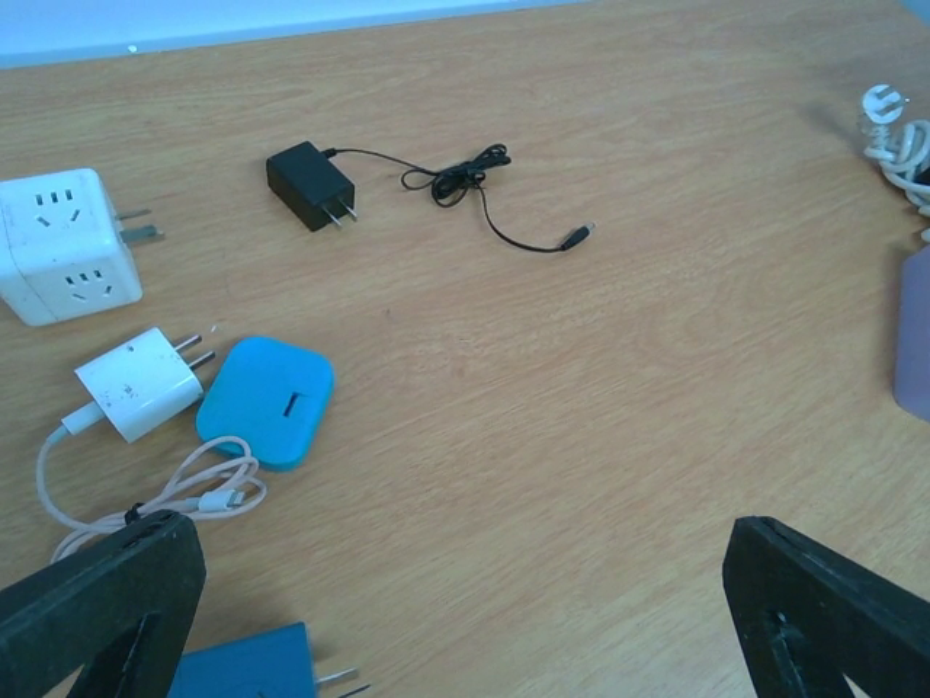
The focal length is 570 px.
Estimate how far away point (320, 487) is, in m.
0.292
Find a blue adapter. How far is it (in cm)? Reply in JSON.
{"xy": [269, 393], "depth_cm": 29.5}
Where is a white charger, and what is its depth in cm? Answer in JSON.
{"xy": [66, 258], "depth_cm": 27.0}
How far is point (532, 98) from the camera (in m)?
0.484
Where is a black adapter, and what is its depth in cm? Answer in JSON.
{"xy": [305, 181], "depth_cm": 35.6}
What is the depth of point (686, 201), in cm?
45.8
